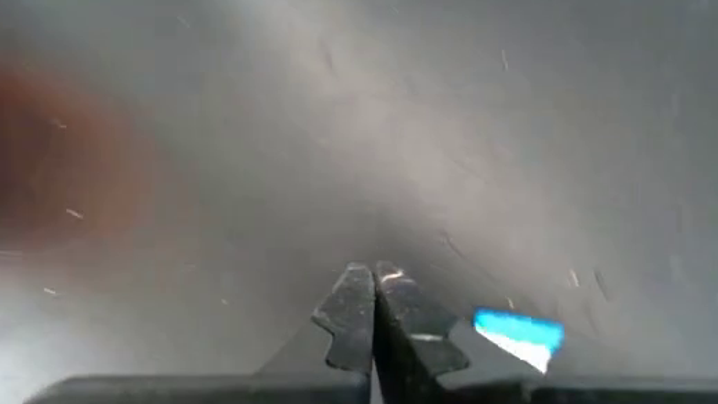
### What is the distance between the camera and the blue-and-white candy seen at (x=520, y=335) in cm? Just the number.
18.9

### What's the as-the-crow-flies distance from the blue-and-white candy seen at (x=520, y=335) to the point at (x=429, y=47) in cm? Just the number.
13.0

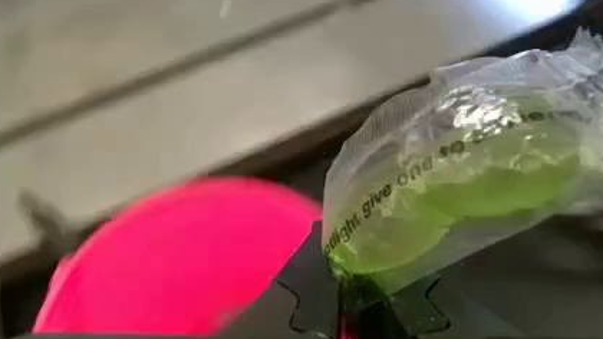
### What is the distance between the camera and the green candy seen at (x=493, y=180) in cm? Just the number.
6.7

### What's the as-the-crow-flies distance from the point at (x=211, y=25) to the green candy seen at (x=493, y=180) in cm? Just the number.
200.9

